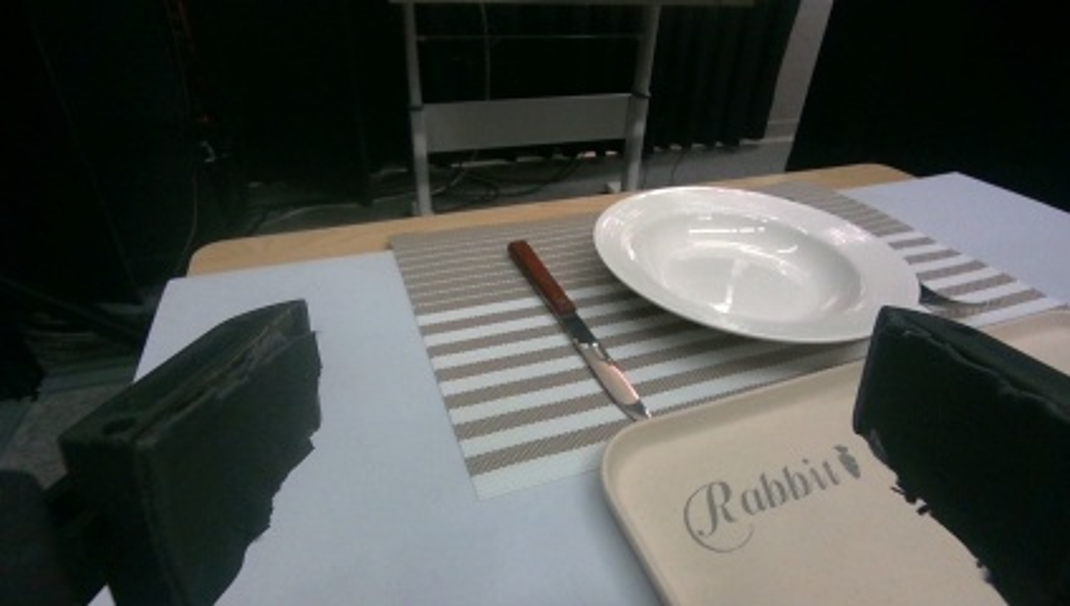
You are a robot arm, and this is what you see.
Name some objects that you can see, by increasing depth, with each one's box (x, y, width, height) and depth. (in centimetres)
beige tray: [601, 311, 469, 295], 24.8 cm
striped placemat: [391, 184, 669, 313], 29.5 cm
knife with wooden handle: [507, 240, 144, 182], 31.2 cm
white plate: [593, 187, 326, 156], 41.7 cm

